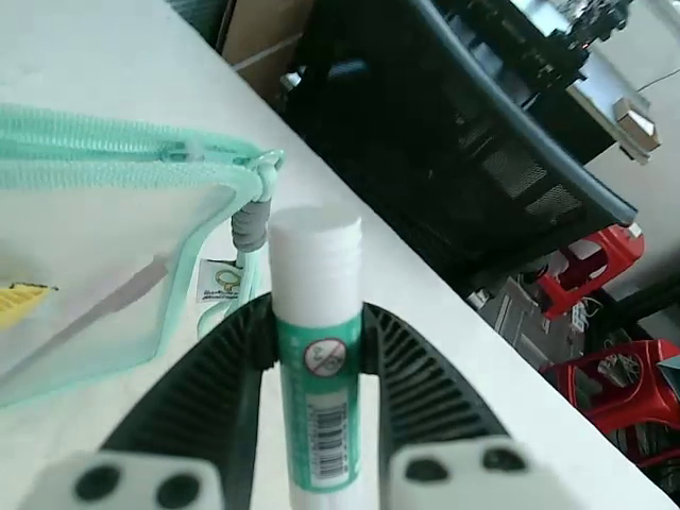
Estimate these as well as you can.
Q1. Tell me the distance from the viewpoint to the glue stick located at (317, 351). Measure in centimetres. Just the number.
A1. 12

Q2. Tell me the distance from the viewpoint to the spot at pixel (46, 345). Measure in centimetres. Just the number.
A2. 32

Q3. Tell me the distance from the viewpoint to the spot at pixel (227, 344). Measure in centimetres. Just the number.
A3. 11

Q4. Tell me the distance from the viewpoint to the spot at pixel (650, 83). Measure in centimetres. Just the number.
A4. 159

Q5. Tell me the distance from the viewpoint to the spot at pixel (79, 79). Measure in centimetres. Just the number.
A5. 46

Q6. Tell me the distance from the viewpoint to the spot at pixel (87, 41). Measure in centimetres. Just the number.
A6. 50

